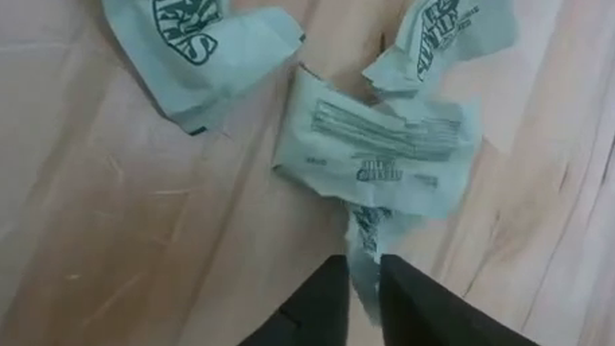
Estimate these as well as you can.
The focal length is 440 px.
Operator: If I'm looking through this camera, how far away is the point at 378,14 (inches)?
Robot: 5.0 inches.
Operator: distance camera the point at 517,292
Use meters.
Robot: 0.184 meters.
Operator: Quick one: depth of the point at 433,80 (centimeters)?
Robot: 12.7 centimeters.
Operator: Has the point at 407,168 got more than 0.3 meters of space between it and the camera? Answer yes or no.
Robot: No.
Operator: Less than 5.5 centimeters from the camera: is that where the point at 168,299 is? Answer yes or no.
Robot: No.
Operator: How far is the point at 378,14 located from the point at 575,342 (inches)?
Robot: 8.0 inches.
